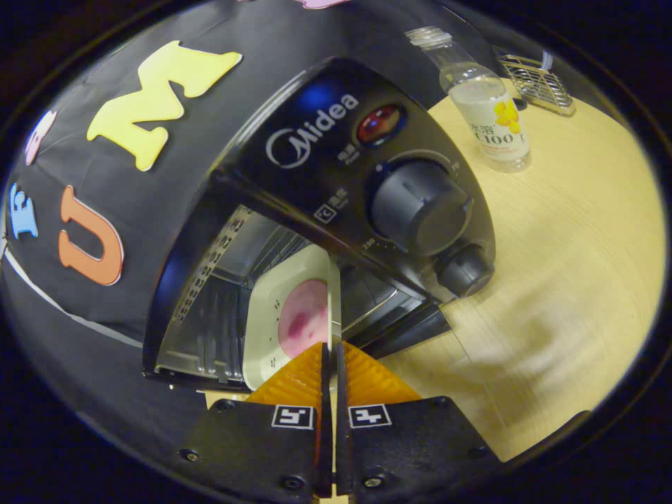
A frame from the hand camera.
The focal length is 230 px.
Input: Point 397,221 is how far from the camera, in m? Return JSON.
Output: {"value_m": 0.072}
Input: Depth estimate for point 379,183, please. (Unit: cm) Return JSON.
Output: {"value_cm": 7.1}
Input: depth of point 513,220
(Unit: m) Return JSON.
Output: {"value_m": 0.161}
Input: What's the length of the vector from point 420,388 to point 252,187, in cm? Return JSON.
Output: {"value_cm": 20.8}
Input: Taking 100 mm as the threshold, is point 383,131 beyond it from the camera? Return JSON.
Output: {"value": false}
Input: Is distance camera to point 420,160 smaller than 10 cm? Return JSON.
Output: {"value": true}
